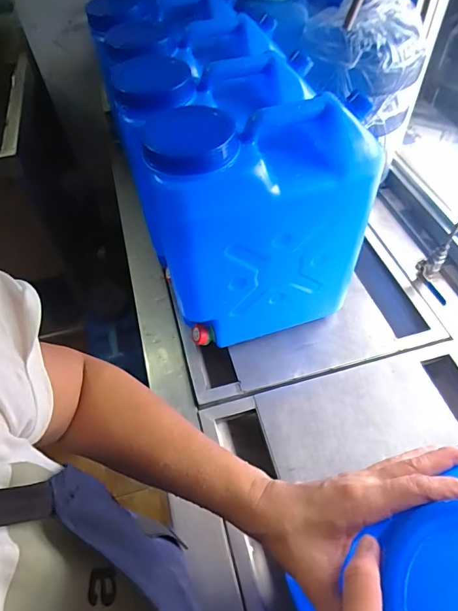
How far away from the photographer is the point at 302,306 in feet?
2.434

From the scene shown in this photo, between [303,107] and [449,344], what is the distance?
21.29 inches

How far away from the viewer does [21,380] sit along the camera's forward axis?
0.243 m

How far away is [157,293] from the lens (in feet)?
2.843

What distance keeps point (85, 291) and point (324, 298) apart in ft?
2.722

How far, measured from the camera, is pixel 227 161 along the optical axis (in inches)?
19.42

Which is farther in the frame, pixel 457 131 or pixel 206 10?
pixel 457 131

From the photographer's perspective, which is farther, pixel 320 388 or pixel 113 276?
pixel 113 276

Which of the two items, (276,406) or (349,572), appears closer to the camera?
(349,572)

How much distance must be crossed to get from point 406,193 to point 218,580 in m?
0.979

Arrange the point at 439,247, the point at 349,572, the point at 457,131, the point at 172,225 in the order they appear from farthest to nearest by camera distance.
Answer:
the point at 457,131
the point at 439,247
the point at 172,225
the point at 349,572

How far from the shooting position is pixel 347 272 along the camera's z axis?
706 mm

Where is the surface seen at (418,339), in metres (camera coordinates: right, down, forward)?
(0.379, 0.068, 0.799)

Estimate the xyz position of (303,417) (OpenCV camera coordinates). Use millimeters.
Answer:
(133, 201, 715)

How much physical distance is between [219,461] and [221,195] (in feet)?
1.024

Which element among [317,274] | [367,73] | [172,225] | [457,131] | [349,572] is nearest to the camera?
[349,572]

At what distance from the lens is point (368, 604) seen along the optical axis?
0.217m

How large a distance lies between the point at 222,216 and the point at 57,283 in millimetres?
900

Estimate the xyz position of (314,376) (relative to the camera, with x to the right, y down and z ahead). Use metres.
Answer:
(0.162, 0.134, 0.755)

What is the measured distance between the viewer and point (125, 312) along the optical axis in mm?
1221

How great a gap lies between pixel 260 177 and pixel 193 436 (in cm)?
32.7

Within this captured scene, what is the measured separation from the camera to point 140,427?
0.327 metres

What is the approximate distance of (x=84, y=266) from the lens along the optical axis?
129.9 cm
